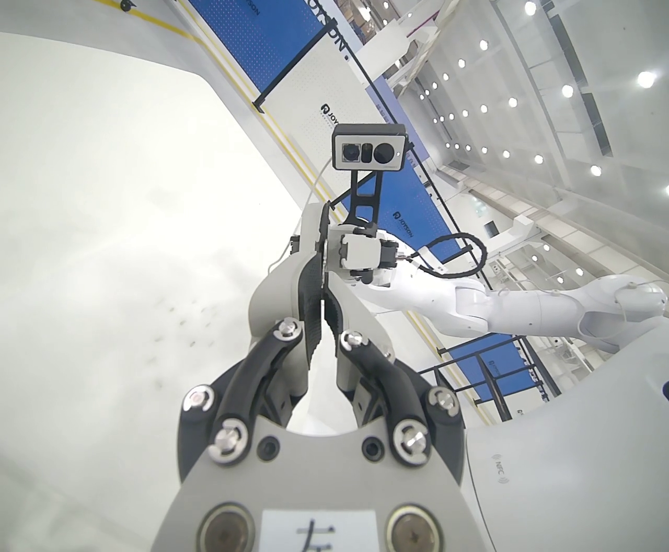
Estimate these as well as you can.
Input: Is point (423, 213) set back farther from the camera than point (533, 468)? Return a boolean.
Output: True
Input: I'd like the distance from the camera to point (317, 150). Report lengths in m. Just the number.
Output: 2.71
Input: How far does the camera sit from point (263, 65) (m)? Just the number.
Output: 2.33
Input: Depth order question: does point (417, 516) come after point (410, 180) going away from the camera? Return a boolean.
Output: False
Input: What's the spatial distance between point (423, 213) and point (263, 65) (m)? Just the number.
Output: 2.22
